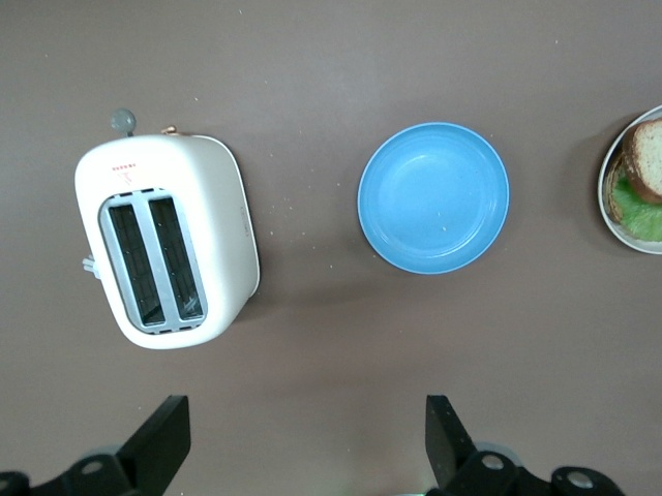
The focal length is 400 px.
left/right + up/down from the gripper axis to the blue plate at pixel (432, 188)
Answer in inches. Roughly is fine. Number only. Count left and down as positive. (-6, -5)
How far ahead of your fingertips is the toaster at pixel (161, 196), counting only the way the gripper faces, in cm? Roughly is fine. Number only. 24
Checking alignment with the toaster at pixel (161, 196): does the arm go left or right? left
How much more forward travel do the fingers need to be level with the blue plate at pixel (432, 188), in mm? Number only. 387
